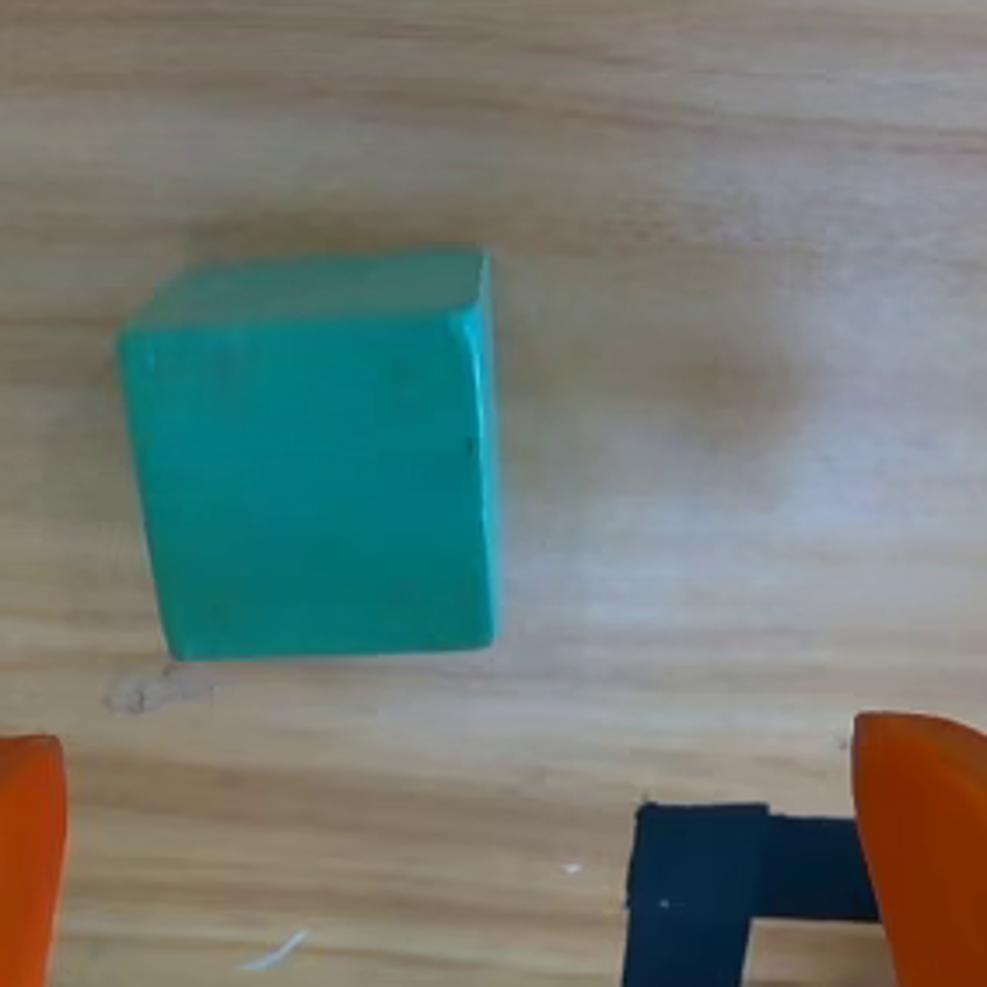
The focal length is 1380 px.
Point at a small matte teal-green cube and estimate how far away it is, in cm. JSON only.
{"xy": [313, 393], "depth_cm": 15.0}
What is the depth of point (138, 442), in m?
0.155
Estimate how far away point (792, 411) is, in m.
0.187
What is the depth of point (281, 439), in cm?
15.3
